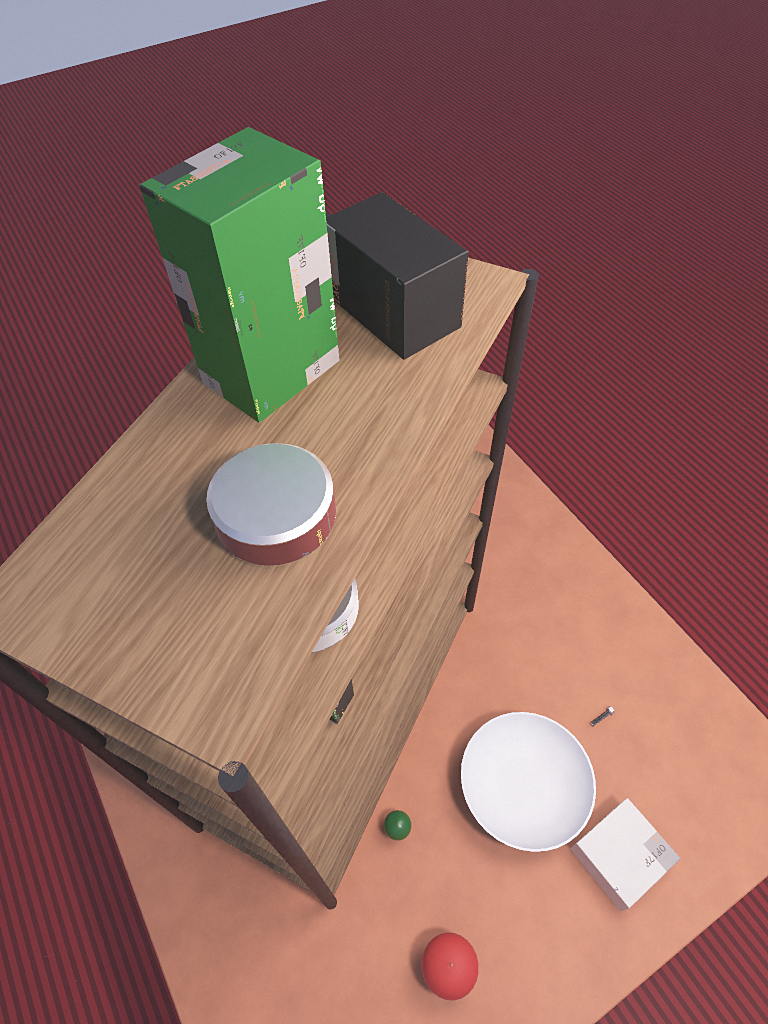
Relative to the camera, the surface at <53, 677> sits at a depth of 16.7 in.
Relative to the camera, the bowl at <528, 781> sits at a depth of 40.6 in.
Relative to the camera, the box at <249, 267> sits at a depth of 17.4 in.
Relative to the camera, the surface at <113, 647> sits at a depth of 17.2 in.
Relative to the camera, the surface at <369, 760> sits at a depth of 36.1 in.
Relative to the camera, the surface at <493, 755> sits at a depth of 41.3 in.
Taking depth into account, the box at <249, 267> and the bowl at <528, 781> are 34.1 in apart.
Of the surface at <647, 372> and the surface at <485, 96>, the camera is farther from the surface at <485, 96>.
